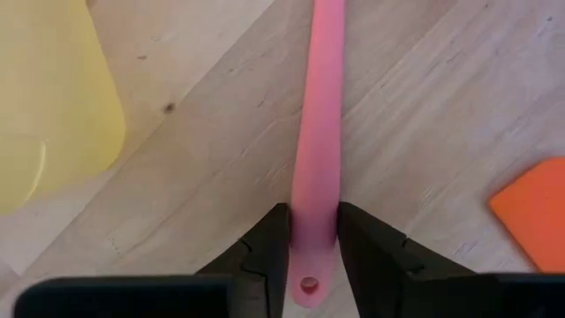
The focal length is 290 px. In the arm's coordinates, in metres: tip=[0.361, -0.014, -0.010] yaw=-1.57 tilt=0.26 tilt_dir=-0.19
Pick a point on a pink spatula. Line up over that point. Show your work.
Pink spatula: pixel (319, 159)
Where the gripper would land: (311, 211)
Offset right in the image ≈ 0.001 m
Offset up in the image ≈ 0.021 m
Image right, in the arm's axes = (cos(yaw), sin(yaw)) = (cos(-1.57), sin(-1.57)) = (0.001, -1.000)
Image up, in the arm's axes = (-sin(yaw), cos(yaw)) = (1.000, 0.001)
Move = offset right · image right + offset up · image up = 0.001 · (0.001, -1.000) + 0.021 · (1.000, 0.001) = (0.021, -0.001) m
Goal = tip + move = (0.361, -0.014) + (0.021, -0.001) = (0.382, -0.015) m
Length of the move = √(0.021² + (-0.001)²) = 0.021 m
Lined up to begin with (within 0.02 m)? 0.021 ≥ 0.02, so no
